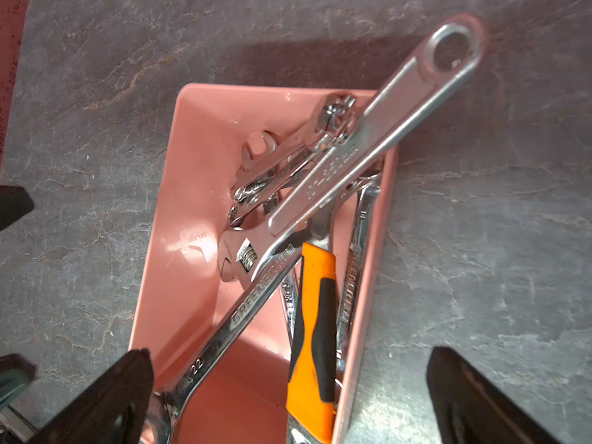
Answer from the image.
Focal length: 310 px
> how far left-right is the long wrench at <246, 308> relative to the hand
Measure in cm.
Left by 2.9 cm
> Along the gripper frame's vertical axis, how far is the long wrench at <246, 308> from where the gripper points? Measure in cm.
Down by 8.1 cm
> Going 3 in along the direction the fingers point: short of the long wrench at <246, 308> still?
Yes
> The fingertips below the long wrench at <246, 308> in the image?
Yes
